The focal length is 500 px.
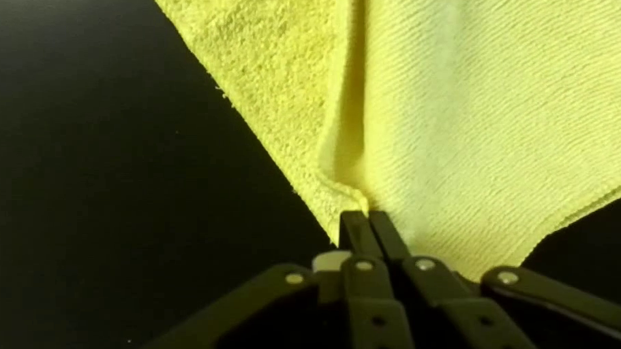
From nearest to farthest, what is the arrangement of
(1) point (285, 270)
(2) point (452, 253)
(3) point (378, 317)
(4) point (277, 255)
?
(3) point (378, 317) < (1) point (285, 270) < (2) point (452, 253) < (4) point (277, 255)

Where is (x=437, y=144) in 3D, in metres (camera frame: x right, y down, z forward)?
(0.043, -0.010, 0.175)

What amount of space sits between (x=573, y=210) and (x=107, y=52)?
0.184 metres

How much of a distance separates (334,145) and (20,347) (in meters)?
0.187

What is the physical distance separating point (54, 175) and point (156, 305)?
0.072 metres

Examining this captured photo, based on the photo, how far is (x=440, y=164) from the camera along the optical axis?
177 millimetres

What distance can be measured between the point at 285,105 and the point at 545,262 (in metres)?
0.129

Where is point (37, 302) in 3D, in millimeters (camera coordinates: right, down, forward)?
(-128, 60, 226)

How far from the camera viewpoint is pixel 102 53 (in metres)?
0.191

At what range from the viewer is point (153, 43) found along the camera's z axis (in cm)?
18.8

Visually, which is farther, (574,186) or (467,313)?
(574,186)

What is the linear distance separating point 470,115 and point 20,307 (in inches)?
8.50

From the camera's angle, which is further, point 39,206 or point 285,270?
point 39,206

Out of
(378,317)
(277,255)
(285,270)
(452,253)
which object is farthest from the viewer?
(277,255)

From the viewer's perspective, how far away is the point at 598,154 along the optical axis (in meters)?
0.185

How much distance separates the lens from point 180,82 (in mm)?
191

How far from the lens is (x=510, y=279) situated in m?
0.123

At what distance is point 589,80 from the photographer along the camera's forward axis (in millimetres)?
182

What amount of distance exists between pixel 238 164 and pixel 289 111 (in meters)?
0.029

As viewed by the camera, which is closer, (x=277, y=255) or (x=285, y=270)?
(x=285, y=270)

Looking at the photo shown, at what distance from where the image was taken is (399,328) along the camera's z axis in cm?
9.7

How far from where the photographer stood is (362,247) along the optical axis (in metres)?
0.142

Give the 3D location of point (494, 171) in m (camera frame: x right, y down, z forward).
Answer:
(0.065, -0.001, 0.183)
